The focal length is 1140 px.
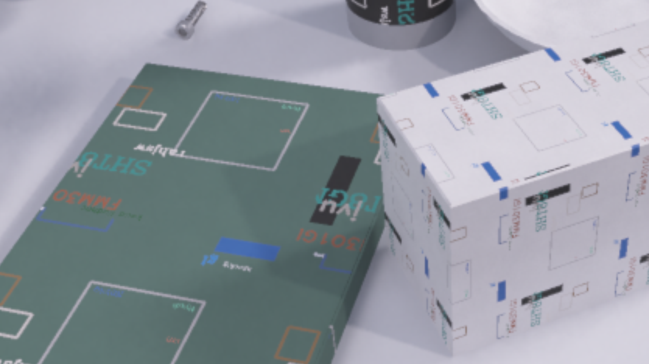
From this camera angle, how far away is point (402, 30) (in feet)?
1.83

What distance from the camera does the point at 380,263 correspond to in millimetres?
458

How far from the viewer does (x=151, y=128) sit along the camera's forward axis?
1.677 feet

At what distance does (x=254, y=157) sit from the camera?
19.30 inches

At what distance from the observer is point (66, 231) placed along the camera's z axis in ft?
1.53

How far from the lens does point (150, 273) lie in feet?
1.46

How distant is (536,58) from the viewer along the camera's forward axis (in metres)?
0.42

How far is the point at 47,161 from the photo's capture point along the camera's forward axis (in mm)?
524

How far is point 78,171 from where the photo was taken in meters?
0.49
